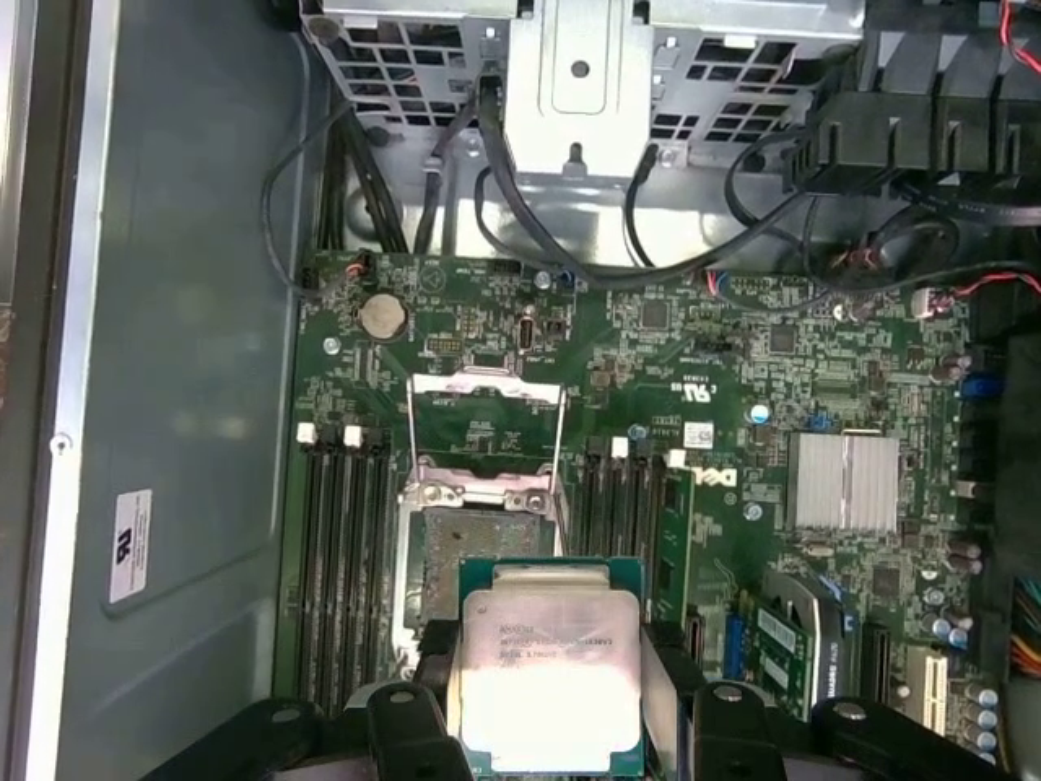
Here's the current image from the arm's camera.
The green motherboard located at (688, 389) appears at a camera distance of 291 millimeters.
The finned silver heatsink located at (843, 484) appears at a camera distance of 277 millimeters.
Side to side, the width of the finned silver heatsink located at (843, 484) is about 44 millimeters.
